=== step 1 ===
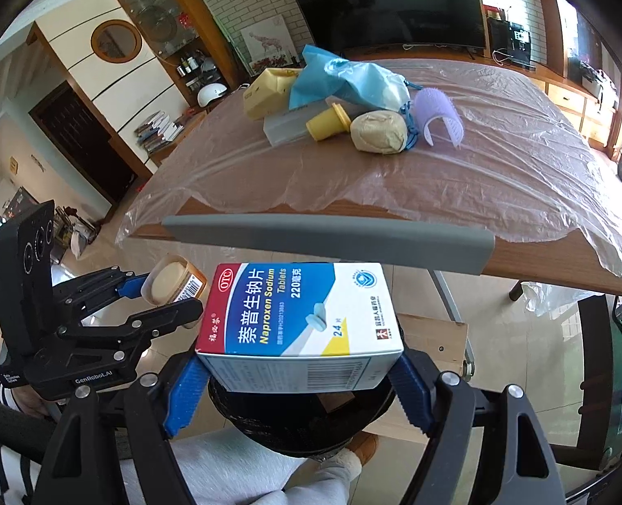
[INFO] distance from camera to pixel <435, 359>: 397 millimeters
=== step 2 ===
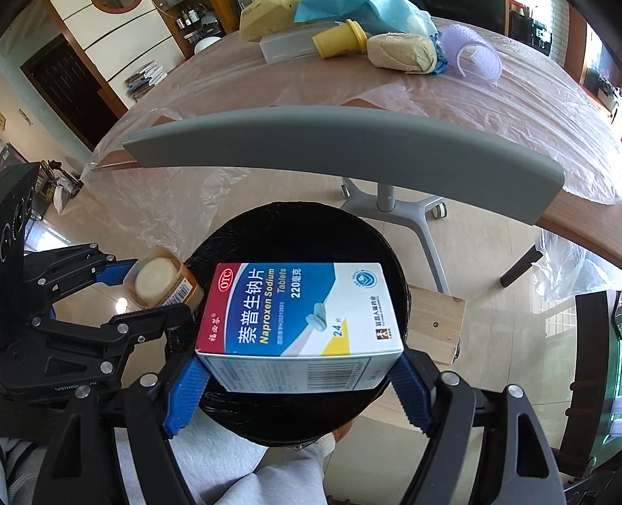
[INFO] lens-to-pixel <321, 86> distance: 143 millimeters
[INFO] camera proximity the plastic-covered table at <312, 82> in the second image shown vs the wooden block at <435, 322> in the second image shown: the plastic-covered table
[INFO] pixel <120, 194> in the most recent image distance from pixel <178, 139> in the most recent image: 280 millimeters
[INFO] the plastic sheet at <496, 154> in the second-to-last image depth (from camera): 162 millimeters
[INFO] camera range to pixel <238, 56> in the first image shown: 1567 millimeters
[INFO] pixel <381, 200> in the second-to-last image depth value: 170 millimeters
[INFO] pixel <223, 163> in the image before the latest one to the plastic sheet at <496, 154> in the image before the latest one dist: 291 millimeters
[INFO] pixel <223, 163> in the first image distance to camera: 281 millimeters
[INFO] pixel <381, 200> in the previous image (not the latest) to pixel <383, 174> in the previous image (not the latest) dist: 29 millimeters
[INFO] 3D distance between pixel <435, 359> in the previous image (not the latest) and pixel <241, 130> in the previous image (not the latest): 505 millimeters
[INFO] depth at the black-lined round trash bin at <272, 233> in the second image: 270 millimeters
